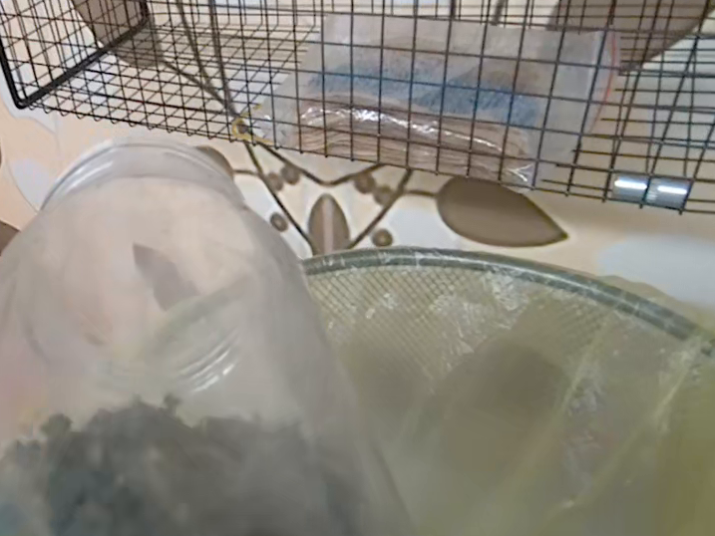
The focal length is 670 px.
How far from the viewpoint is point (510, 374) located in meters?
0.334

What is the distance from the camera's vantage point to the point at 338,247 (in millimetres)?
577

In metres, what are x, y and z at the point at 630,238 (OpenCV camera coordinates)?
(0.163, -0.016, 0.499)

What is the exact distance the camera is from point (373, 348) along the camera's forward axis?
1.176 feet

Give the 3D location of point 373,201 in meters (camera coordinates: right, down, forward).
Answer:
(0.006, -0.047, 0.545)

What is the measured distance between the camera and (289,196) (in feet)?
1.860

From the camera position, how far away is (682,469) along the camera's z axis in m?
0.289

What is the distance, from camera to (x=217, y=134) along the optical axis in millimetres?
533

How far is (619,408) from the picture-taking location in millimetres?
311

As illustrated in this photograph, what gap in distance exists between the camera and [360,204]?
1.803 ft

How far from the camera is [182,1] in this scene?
1.613 ft

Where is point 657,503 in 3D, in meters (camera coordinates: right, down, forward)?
(0.105, 0.083, 0.291)
